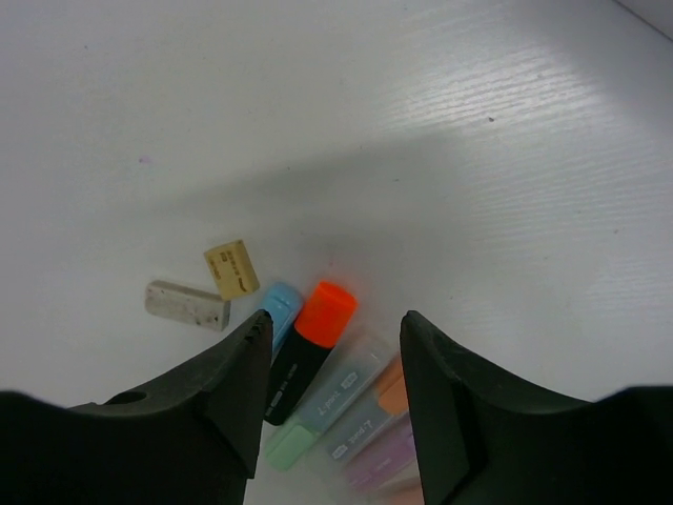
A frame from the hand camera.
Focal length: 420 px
I'd like to know which is nearer the camera: the point at column 425, row 302 or the point at column 62, row 385.
point at column 425, row 302

Roughly how far is the point at column 174, row 236 from the point at column 62, row 385 in the actual scene? Report lengths in cm. Digits only.
16.1

Pick the nearer of the point at column 311, row 345 and the point at column 555, row 154.
point at column 555, row 154

What distance is there between the point at column 425, row 302 and the point at column 555, row 154? Report lengths in cm. Digits only.
10.2

Compute the depth of the point at column 534, row 49 in camera coordinates. Report lengths in cm. Digits only.
19.4

